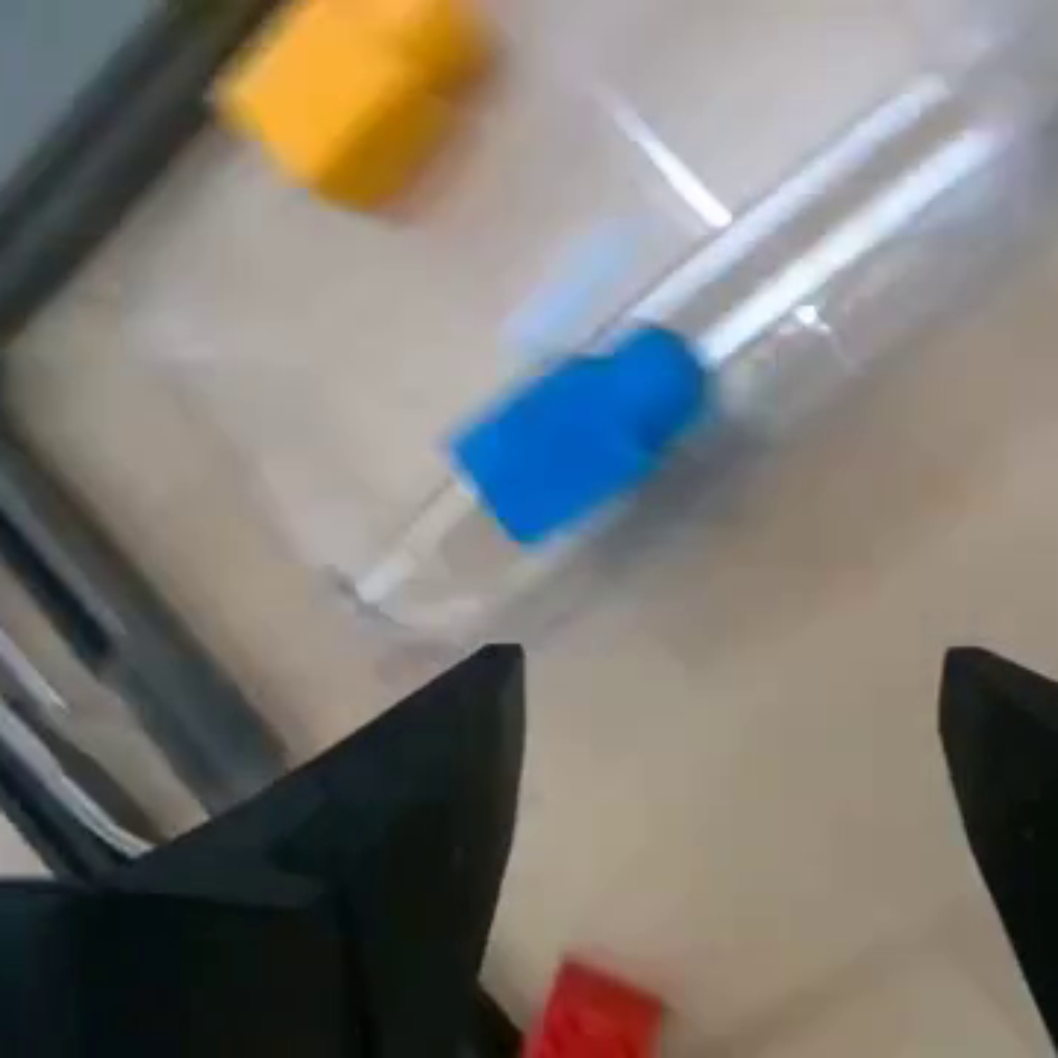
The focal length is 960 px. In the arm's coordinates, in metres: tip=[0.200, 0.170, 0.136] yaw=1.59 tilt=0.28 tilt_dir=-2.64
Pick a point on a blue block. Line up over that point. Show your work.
Blue block: pixel (574, 436)
Spot straight below the gripper: (759, 556)
Offset right in the image ~ -0.041 m
Offset up in the image ~ 0.031 m
Image right, in the arm's axes = (cos(yaw), sin(yaw)) = (cos(1.59), sin(1.59)) = (-0.019, 1.000)
Image up, in the arm's axes = (-sin(yaw), cos(yaw)) = (-1.000, -0.019)
Move = offset right * image right + offset up * image up = -0.041 * (-0.019, 1.000) + 0.031 * (-1.000, -0.019) = (-0.030, -0.042) m
Target = tip + move = (0.200, 0.170) + (-0.030, -0.042) = (0.170, 0.128) m
Distance to move = sqrt((-0.030)**2 + (-0.042)**2) = 0.052 m
Already lined up (within 0.02 m)? 0.052 >= 0.02, so no
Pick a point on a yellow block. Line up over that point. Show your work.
Yellow block: pixel (351, 83)
Spot straight below the gripper: (759, 556)
Offset right in the image ~ -0.092 m
Offset up in the image ~ 0.111 m
Image right, in the arm's axes = (cos(yaw), sin(yaw)) = (cos(1.59), sin(1.59)) = (-0.019, 1.000)
Image up, in the arm's axes = (-sin(yaw), cos(yaw)) = (-1.000, -0.019)
Move = offset right * image right + offset up * image up = -0.092 * (-0.019, 1.000) + 0.111 * (-1.000, -0.019) = (-0.109, -0.094) m
Target = tip + move = (0.200, 0.170) + (-0.109, -0.094) = (0.091, 0.076) m
Distance to move = sqrt((-0.109)**2 + (-0.094)**2) = 0.144 m
Already lined up (within 0.02 m)? 0.144 >= 0.02, so no
